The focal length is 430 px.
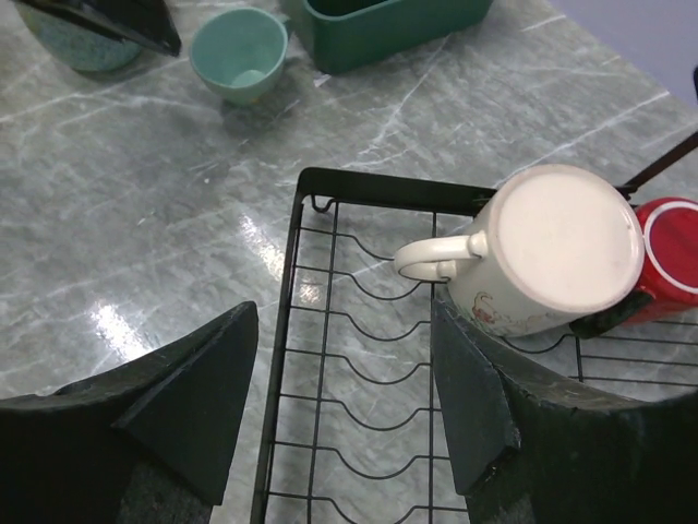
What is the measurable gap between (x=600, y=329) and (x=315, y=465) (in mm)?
247

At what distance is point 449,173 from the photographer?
0.434 metres

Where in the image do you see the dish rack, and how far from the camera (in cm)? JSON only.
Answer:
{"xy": [295, 328], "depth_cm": 37.7}

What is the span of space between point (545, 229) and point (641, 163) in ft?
0.891

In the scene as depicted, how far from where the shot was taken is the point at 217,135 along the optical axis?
43.3 cm

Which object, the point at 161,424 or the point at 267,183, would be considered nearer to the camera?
the point at 161,424

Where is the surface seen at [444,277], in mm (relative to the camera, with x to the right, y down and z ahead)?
(70, 15, 347)

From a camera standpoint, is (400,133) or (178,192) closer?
(178,192)

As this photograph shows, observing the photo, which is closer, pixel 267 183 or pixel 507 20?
pixel 267 183

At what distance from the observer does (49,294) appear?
375 mm

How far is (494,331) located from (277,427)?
0.194 meters

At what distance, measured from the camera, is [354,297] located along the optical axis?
15.29 inches

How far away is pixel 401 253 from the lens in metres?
0.305

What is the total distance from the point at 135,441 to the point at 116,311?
13.84 inches

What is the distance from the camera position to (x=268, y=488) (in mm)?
325

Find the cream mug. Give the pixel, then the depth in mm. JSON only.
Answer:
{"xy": [556, 251], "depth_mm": 265}

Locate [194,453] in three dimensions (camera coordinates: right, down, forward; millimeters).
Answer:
(-36, 43, 94)

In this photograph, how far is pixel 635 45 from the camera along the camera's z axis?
478mm

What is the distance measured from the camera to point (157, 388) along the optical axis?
78mm

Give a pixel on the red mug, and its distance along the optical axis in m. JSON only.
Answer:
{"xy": [671, 257], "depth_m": 0.294}
